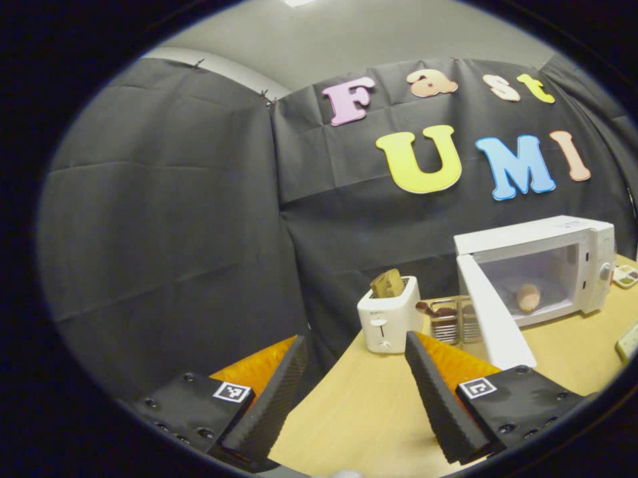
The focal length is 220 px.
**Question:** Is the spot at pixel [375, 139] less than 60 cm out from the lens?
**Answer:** no

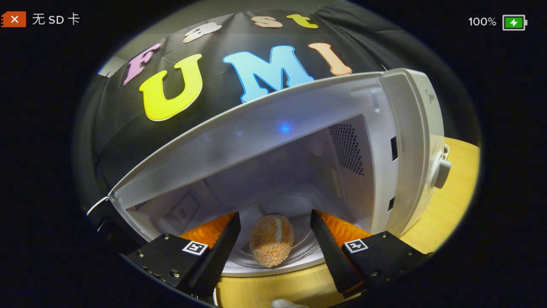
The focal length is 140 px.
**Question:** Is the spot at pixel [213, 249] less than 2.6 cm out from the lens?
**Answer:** no

